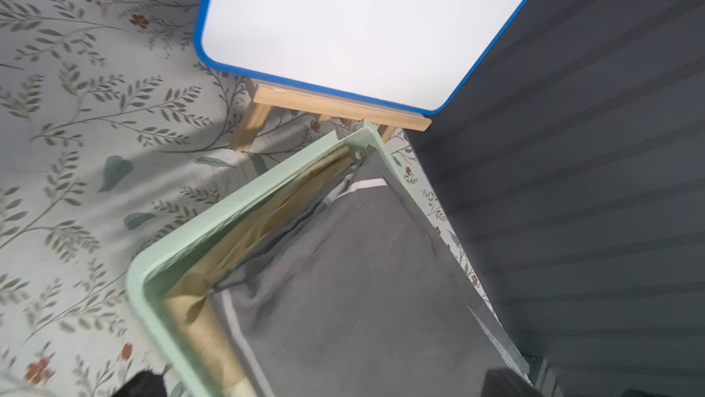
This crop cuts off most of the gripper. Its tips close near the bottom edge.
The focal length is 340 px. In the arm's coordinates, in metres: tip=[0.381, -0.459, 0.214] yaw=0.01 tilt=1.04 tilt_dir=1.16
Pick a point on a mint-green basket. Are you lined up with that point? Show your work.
Mint-green basket: pixel (165, 261)
Going straight down, the gripper lands at: (197, 375)
Error right in the image: about -0.025 m
Error up in the image: about 0.055 m
Image right, in the arm's axes = (cos(yaw), sin(yaw)) = (cos(0.01), sin(0.01)) = (1.000, 0.010)
Image up, in the arm's axes = (-sin(yaw), cos(yaw)) = (-0.010, 1.000)
Move = error right * image right + error up * image up = -0.025 * (1.000, 0.010) + 0.055 * (-0.010, 1.000) = (-0.026, 0.055) m
New position = tip + move = (0.381, -0.459) + (-0.026, 0.055) = (0.355, -0.404) m
Distance to move = sqrt((-0.026)^2 + 0.055^2) = 0.061 m
Lined up (within 0.02 m)? 0.061 >= 0.02, so no
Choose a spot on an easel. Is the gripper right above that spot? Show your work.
Easel: pixel (328, 106)
Going straight down, the gripper lands at: (197, 375)
Error right in the image: about 0.083 m
Error up in the image: about 0.199 m
Image right, in the arm's axes = (cos(yaw), sin(yaw)) = (cos(0.01), sin(0.01)) = (1.000, 0.010)
Image up, in the arm's axes = (-sin(yaw), cos(yaw)) = (-0.010, 1.000)
Move = error right * image right + error up * image up = 0.083 * (1.000, 0.010) + 0.199 * (-0.010, 1.000) = (0.081, 0.200) m
New position = tip + move = (0.381, -0.459) + (0.081, 0.200) = (0.462, -0.259) m
Distance to move = sqrt(0.081^2 + 0.200^2) = 0.216 m
Lined up (within 0.02 m)? 0.216 >= 0.02, so no
